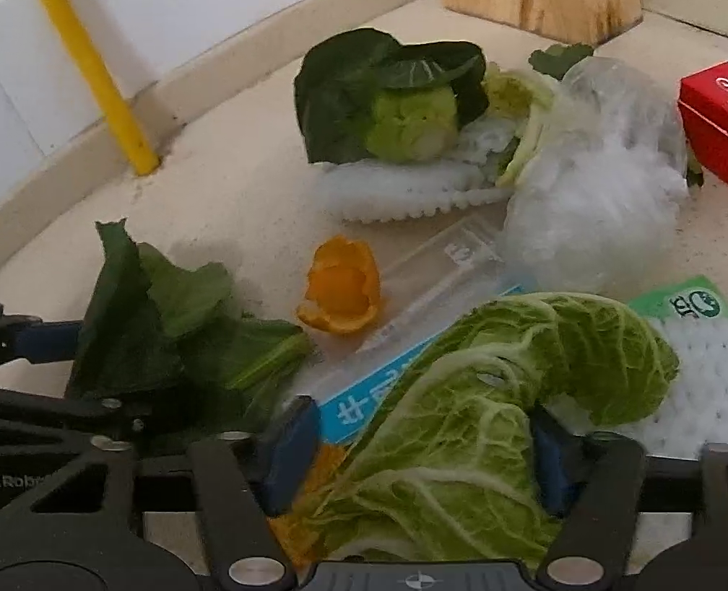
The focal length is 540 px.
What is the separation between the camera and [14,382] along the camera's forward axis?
10.48 inches

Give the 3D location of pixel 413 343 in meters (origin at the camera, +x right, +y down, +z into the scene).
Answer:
(0.018, 0.018, 0.202)

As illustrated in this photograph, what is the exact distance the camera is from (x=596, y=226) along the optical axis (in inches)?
6.34

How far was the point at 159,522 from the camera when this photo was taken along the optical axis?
0.185 metres

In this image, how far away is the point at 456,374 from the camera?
0.393 ft

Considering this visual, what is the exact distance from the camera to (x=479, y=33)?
0.373 m

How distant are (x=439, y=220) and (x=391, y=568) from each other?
20.1 centimetres

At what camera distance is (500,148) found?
0.221 meters

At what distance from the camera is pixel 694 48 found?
0.984 ft

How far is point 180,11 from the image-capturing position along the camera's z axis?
0.356 m

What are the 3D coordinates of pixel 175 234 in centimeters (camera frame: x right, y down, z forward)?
(-11.2, -3.5, 30.5)

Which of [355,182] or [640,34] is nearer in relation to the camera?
[355,182]

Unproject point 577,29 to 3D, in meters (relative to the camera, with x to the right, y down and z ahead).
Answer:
(0.143, -0.184, 0.319)

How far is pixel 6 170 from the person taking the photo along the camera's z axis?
33.8cm

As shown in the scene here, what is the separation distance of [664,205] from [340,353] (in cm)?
13.4

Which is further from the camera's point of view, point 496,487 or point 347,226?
point 347,226

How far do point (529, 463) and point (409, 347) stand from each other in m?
0.102

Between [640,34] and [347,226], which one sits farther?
[640,34]

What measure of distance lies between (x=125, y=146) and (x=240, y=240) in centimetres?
14.6

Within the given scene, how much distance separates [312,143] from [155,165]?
6.09 inches

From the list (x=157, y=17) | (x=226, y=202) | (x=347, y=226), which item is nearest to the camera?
(x=347, y=226)

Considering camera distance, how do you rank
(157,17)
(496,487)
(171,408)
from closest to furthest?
1. (496,487)
2. (171,408)
3. (157,17)

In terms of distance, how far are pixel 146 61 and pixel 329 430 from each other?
12.88 inches
